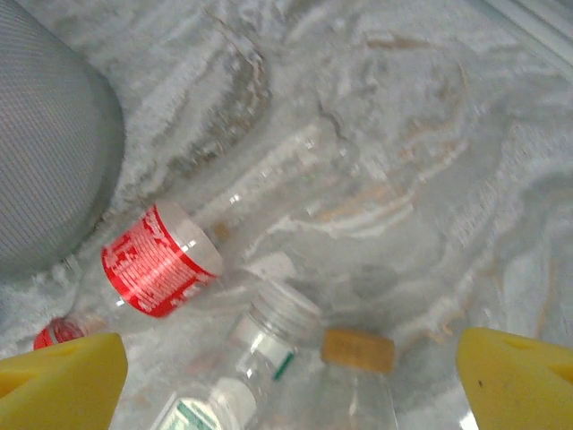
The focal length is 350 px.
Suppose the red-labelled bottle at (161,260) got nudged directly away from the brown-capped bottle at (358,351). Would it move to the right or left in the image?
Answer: left
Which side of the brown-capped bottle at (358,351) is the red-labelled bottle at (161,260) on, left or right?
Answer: left
